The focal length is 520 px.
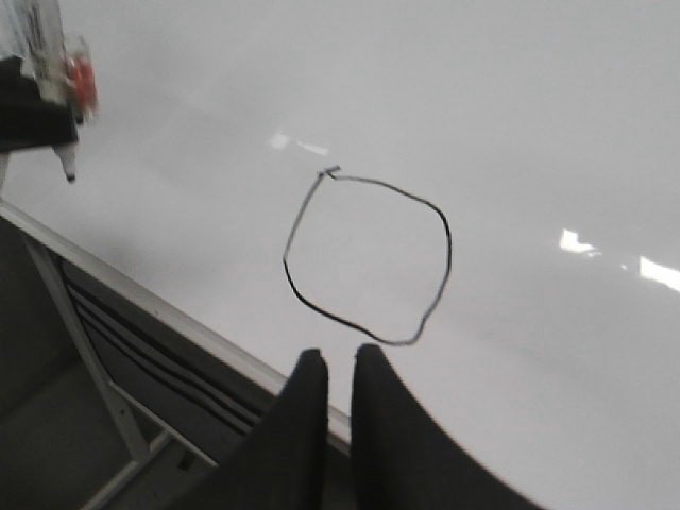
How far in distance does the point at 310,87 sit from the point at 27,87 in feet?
0.69

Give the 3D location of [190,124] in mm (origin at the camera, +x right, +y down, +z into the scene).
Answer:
(-140, -109, 477)

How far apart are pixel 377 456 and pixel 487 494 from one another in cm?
2.1

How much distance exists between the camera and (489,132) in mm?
355

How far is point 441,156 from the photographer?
0.37 metres

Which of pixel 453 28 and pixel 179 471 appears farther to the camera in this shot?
pixel 179 471

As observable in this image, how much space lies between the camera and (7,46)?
25.3cm

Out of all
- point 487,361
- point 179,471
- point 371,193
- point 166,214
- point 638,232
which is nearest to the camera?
point 638,232

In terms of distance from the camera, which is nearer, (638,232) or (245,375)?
(638,232)

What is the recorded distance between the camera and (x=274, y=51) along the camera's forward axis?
0.43 meters

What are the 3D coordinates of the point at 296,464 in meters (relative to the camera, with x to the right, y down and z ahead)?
(-0.006, 0.030, 0.071)

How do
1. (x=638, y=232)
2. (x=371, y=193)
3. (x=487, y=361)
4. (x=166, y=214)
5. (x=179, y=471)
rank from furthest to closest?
(x=179, y=471)
(x=166, y=214)
(x=371, y=193)
(x=487, y=361)
(x=638, y=232)

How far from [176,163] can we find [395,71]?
224 mm

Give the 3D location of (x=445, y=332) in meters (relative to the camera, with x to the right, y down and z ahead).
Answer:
(0.073, 0.063, 0.372)

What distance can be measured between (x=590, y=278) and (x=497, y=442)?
0.13 meters

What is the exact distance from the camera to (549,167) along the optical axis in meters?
0.34

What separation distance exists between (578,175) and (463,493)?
0.30m

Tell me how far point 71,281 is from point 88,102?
1.698ft

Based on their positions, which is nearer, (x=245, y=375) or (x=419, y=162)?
(x=419, y=162)

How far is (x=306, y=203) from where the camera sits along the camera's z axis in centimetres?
42.3

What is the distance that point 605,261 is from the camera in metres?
0.32

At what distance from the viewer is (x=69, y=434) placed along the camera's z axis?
4.251 feet

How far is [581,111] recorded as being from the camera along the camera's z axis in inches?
12.88
